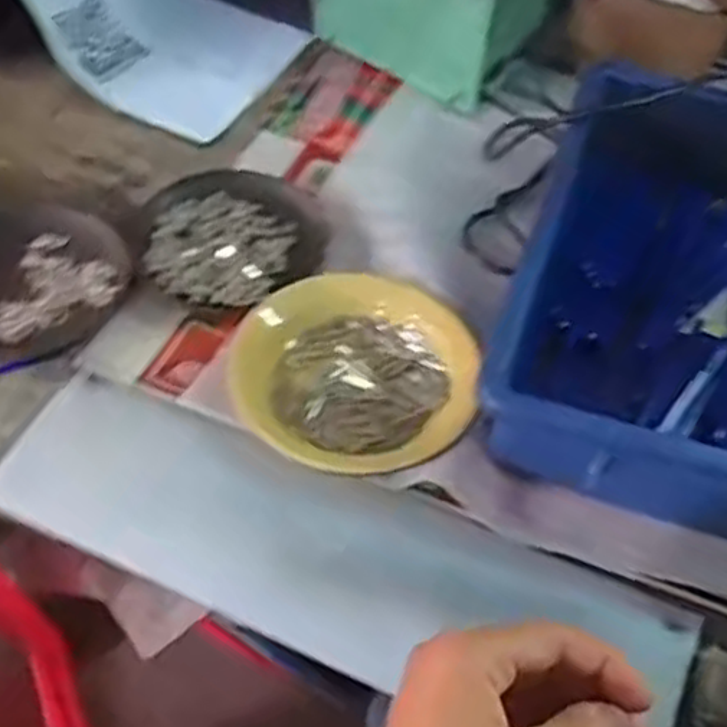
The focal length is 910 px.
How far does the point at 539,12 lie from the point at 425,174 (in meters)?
0.127

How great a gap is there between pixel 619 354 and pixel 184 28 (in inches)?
15.85

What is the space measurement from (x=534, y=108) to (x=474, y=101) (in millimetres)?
44

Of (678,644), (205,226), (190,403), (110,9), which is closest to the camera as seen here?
(678,644)

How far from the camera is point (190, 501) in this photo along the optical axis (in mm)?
461

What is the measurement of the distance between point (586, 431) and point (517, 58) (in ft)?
1.122

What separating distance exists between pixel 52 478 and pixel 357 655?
0.177 meters

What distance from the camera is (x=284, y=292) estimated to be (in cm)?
52.2

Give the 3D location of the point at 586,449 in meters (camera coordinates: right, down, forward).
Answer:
(0.105, 0.041, 0.427)

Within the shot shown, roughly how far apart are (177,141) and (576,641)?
0.424 meters

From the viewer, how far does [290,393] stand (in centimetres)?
50.2

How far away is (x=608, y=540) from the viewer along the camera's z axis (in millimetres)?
454

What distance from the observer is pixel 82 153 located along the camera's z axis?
61.2cm

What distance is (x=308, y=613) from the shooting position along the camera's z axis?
432 mm

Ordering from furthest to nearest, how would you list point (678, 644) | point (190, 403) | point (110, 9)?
point (110, 9) → point (190, 403) → point (678, 644)

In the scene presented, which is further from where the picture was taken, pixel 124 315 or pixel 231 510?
pixel 124 315

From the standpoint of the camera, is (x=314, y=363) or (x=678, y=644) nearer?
(x=678, y=644)

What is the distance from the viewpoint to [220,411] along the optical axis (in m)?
0.489

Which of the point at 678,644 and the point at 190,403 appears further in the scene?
the point at 190,403

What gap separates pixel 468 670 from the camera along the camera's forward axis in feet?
1.066

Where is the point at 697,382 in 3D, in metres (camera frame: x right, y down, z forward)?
(0.187, 0.011, 0.511)

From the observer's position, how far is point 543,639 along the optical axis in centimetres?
34.3

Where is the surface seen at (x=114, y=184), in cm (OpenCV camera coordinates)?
(-16.4, -11.7, 59.8)
